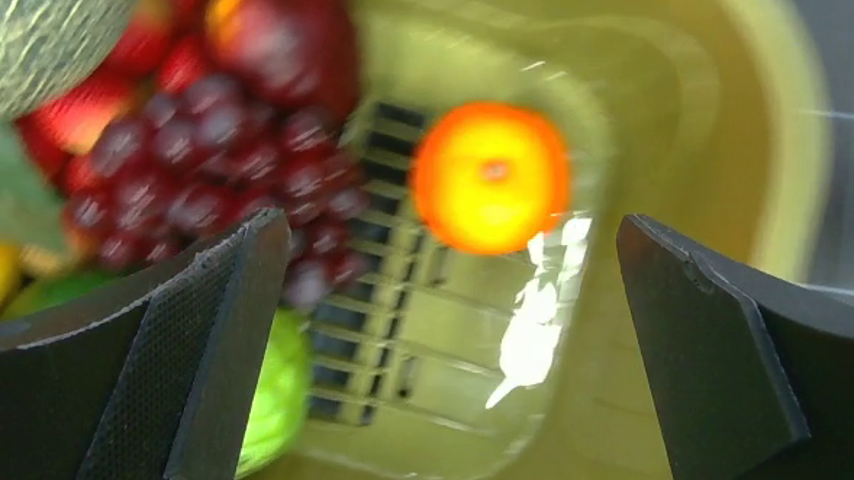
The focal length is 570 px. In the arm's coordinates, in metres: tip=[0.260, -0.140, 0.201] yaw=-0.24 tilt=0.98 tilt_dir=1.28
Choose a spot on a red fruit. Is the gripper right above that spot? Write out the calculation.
Red fruit: pixel (76, 118)
Spot straight below the gripper: (436, 226)
Gap right in the image ~ -0.155 m
Gap up in the image ~ 0.047 m
Image right, in the arm's axes = (cos(yaw), sin(yaw)) = (cos(-0.24), sin(-0.24)) = (0.971, -0.238)
Image up, in the arm's axes = (-sin(yaw), cos(yaw)) = (0.238, 0.971)
Move = gap right * image right + gap up * image up = -0.155 * (0.971, -0.238) + 0.047 * (0.238, 0.971) = (-0.139, 0.083) m
Target = tip + move = (0.260, -0.140) + (-0.139, 0.083) = (0.121, -0.057) m
Distance to move = sqrt((-0.139)**2 + 0.083**2) = 0.162 m
Lined up (within 0.02 m)? 0.162 >= 0.02, so no
